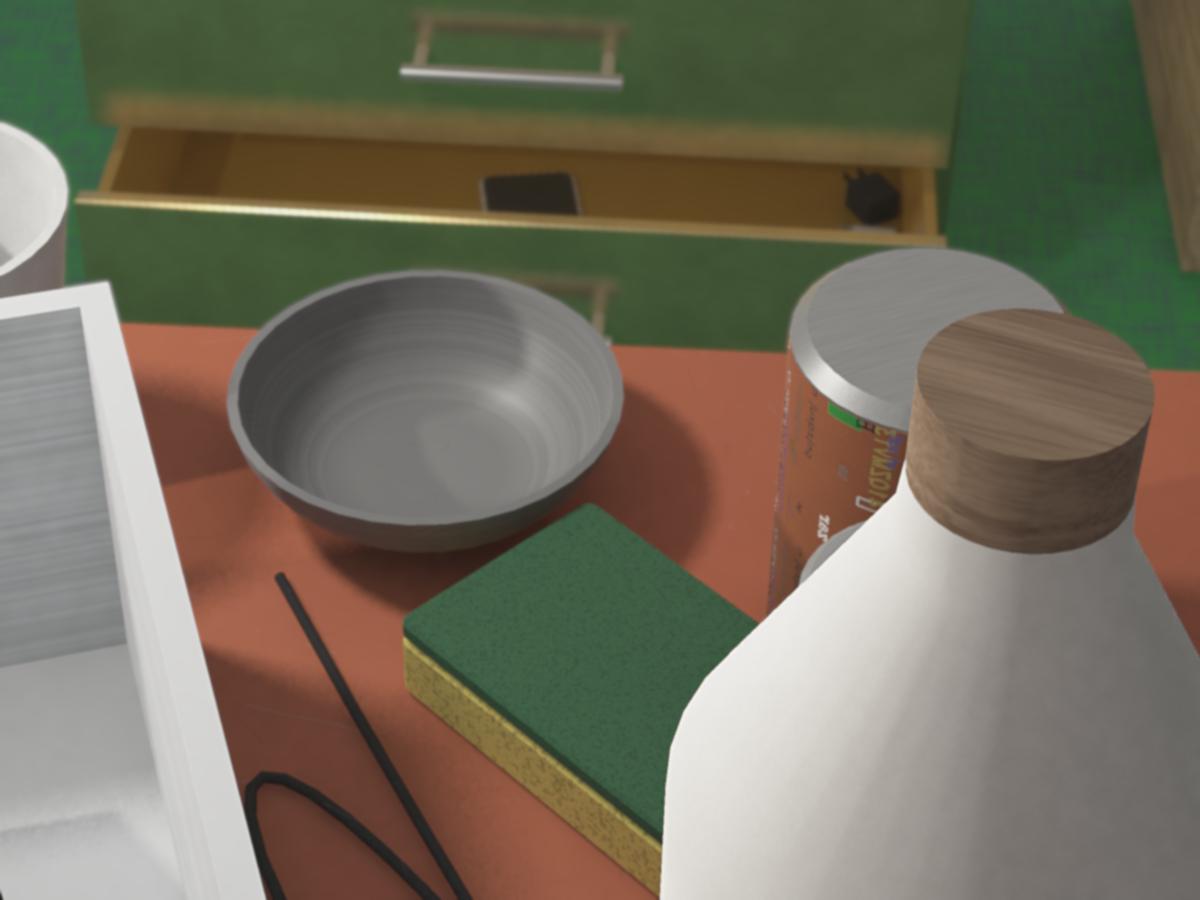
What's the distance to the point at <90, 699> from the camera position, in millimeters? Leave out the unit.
713
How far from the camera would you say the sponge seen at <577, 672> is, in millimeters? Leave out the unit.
692
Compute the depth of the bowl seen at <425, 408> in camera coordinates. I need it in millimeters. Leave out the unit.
805
